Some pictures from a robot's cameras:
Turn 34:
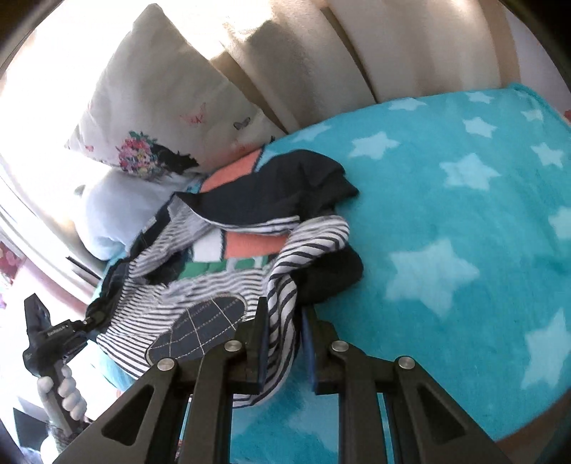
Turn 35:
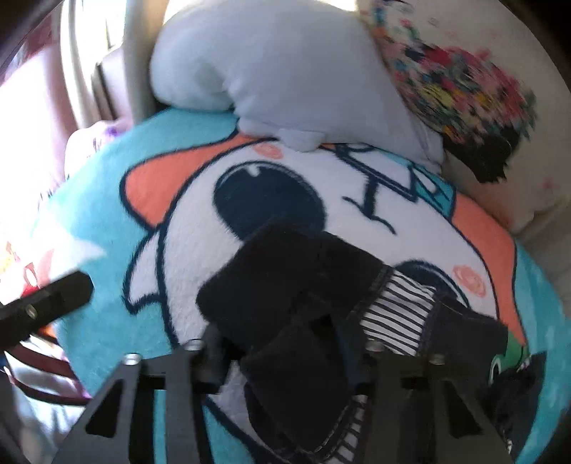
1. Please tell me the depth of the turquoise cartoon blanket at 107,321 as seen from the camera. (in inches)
4.3 in
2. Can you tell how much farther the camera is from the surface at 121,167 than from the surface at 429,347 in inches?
3.0 in
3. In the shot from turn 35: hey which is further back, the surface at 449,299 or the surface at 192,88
the surface at 192,88
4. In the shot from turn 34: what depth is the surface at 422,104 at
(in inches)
8.4 in
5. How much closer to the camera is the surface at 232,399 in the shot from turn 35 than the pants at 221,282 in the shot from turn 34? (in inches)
4.0 in
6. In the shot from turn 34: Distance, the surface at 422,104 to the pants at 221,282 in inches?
13.6 in
